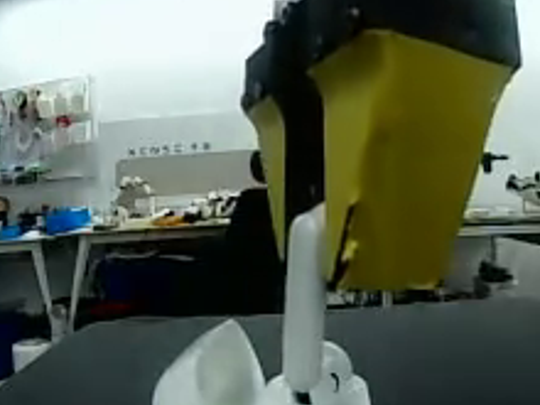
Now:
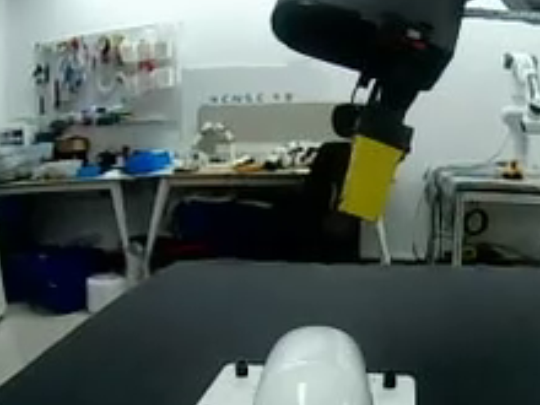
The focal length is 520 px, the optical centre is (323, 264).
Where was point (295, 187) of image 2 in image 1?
[217, 238]
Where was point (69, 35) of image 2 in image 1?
out of view
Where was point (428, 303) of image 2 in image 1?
[366, 347]
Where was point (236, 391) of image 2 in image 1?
out of view
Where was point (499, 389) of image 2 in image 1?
out of view
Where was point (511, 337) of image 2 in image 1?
[464, 377]
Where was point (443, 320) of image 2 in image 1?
[384, 365]
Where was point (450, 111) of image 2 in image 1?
hidden
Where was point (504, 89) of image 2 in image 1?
hidden
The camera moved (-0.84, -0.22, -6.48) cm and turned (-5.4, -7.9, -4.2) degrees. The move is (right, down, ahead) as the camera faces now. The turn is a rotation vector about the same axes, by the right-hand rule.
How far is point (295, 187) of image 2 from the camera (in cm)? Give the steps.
Same point in image 1: (217, 238)
Lens distortion: small
Without the rotation = (217, 238) rotated by (5.4, 7.9, 4.2) degrees = (293, 184)
Parallax in y = 184 - 187 = -3 px, too small to triangulate
Depth: about 273.0 cm
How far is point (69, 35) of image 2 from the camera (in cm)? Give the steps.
Same point in image 1: out of view, so can't triangulate
Depth: about 312.5 cm
